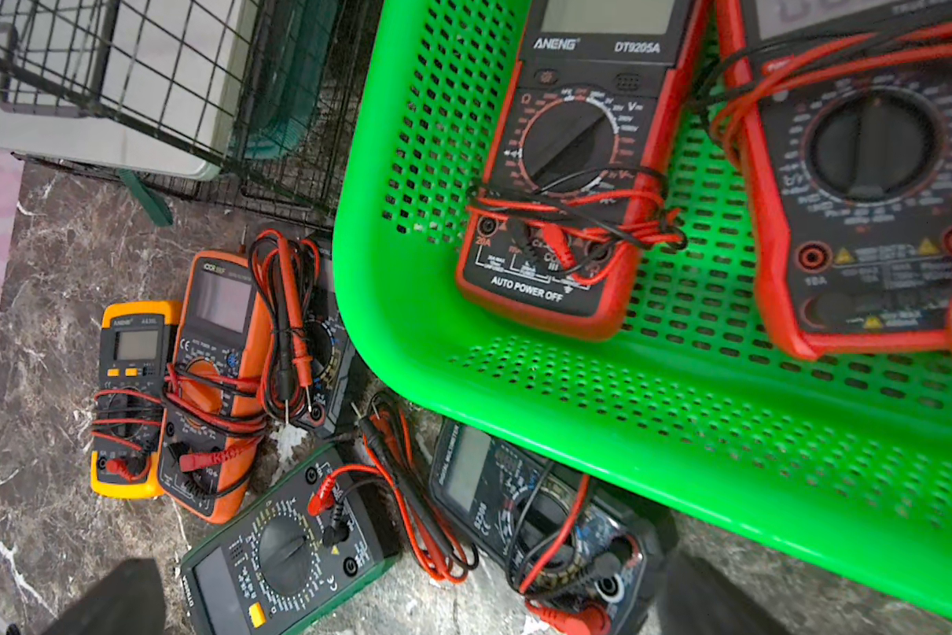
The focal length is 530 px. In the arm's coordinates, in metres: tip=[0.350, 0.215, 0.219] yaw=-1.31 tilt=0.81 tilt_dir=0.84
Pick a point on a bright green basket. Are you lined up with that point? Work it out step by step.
Bright green basket: pixel (879, 465)
Where the gripper would land if lowered vertically: (592, 480)
Error right in the picture ≈ 0.097 m
Error up in the picture ≈ 0.011 m
Picture right, in the arm's axes = (cos(yaw), sin(yaw)) = (cos(-1.31), sin(-1.31)) = (0.258, -0.966)
Picture up, in the arm's axes = (-sin(yaw), cos(yaw)) = (0.966, 0.258)
Move = error right × picture right + error up × picture up = 0.097 × (0.258, -0.966) + 0.011 × (0.966, 0.258) = (0.036, -0.091) m
New position = tip + move = (0.350, 0.215) + (0.036, -0.091) = (0.386, 0.124) m
Length of the move = √(0.036² + (-0.091)²) = 0.098 m
Lined up (within 0.02 m)? 0.098 ≥ 0.02, so no
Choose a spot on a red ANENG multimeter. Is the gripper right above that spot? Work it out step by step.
Red ANENG multimeter: pixel (879, 153)
Where the gripper would land if lowered vertically: (592, 480)
Error right in the picture ≈ 0.106 m
Error up in the picture ≈ 0.113 m
Picture right, in the arm's axes = (cos(yaw), sin(yaw)) = (cos(-1.31), sin(-1.31)) = (0.258, -0.966)
Picture up, in the arm's axes = (-sin(yaw), cos(yaw)) = (0.966, 0.258)
Move = error right × picture right + error up × picture up = 0.106 × (0.258, -0.966) + 0.113 × (0.966, 0.258) = (0.137, -0.073) m
New position = tip + move = (0.350, 0.215) + (0.137, -0.073) = (0.487, 0.142) m
Length of the move = √(0.137² + (-0.073)²) = 0.155 m
Lined up (within 0.02 m)? 0.155 ≥ 0.02, so no
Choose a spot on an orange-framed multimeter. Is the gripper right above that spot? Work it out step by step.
Orange-framed multimeter: pixel (140, 327)
Where the gripper would land if lowered vertically: (592, 480)
Error right in the picture ≈ -0.347 m
Error up in the picture ≈ 0.081 m
Picture right, in the arm's axes = (cos(yaw), sin(yaw)) = (cos(-1.31), sin(-1.31)) = (0.258, -0.966)
Picture up, in the arm's axes = (-sin(yaw), cos(yaw)) = (0.966, 0.258)
Move = error right × picture right + error up × picture up = -0.347 × (0.258, -0.966) + 0.081 × (0.966, 0.258) = (-0.011, 0.356) m
New position = tip + move = (0.350, 0.215) + (-0.011, 0.356) = (0.339, 0.571) m
Length of the move = √((-0.011)² + 0.356²) = 0.356 m
Lined up (within 0.02 m)? 0.356 ≥ 0.02, so no
